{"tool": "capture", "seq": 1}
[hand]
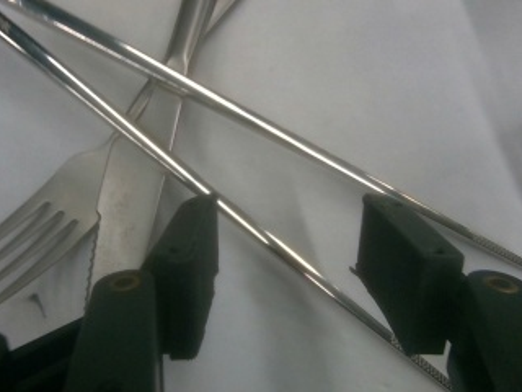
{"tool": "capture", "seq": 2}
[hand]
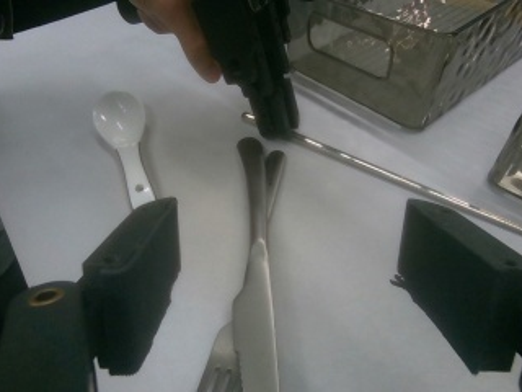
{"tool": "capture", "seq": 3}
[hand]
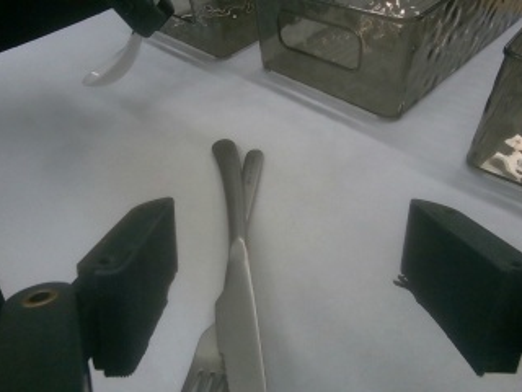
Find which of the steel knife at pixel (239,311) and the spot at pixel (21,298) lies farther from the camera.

the steel knife at pixel (239,311)

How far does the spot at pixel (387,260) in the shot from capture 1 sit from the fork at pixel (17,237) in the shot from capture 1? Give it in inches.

approx. 4.8 inches

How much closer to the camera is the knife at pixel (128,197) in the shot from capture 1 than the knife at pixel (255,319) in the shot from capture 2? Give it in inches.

1.7 inches

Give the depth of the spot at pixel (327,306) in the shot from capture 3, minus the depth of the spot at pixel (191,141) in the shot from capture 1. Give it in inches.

1.7 inches

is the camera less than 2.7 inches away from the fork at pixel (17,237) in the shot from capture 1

no

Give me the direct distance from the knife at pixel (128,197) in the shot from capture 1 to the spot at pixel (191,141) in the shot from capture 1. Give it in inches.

approx. 1.3 inches

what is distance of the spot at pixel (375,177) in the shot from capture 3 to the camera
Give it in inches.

approx. 9.3 inches

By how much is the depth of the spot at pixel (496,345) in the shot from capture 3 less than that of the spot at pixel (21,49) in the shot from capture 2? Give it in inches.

13.8 inches

